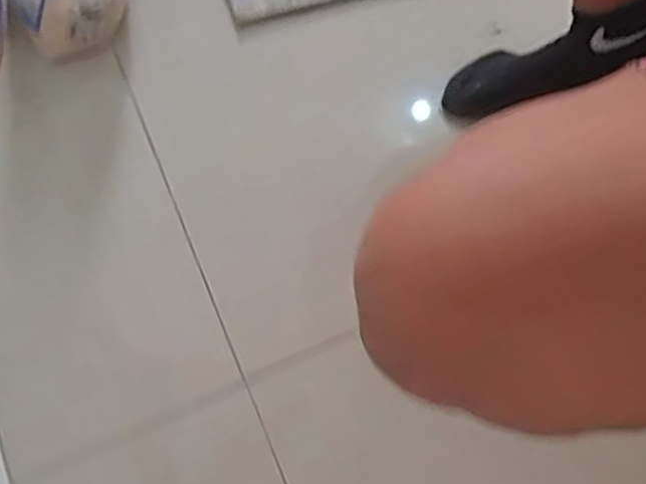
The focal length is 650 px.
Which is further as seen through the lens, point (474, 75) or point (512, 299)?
point (474, 75)

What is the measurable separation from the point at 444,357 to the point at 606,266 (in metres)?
0.077

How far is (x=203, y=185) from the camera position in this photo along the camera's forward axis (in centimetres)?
68.9

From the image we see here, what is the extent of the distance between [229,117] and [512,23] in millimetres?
360

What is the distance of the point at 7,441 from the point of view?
55.8 cm

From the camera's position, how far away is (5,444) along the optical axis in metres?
0.556

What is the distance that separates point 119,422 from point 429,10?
573 mm

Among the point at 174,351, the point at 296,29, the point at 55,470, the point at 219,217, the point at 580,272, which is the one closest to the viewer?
the point at 580,272

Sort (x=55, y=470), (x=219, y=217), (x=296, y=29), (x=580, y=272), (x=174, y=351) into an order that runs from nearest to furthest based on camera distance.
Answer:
(x=580, y=272) < (x=55, y=470) < (x=174, y=351) < (x=219, y=217) < (x=296, y=29)

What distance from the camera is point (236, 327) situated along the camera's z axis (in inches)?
24.24

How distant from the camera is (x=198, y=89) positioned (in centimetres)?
73.2

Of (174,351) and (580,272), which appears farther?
(174,351)

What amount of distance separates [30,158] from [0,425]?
265 mm

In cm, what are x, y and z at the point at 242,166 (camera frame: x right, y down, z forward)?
(-8.8, -8.4, 70.4)

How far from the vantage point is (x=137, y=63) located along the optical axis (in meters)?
0.734

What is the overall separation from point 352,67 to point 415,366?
530 millimetres

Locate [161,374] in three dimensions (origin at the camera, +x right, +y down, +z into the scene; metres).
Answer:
(-0.147, 0.119, 0.598)

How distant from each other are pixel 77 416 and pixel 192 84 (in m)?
0.372

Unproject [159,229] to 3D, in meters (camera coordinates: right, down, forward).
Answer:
(-0.168, -0.014, 0.662)

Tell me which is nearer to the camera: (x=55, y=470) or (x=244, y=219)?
(x=55, y=470)

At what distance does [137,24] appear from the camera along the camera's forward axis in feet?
2.455

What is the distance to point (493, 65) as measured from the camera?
692 millimetres

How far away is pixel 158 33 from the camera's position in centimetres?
74.7
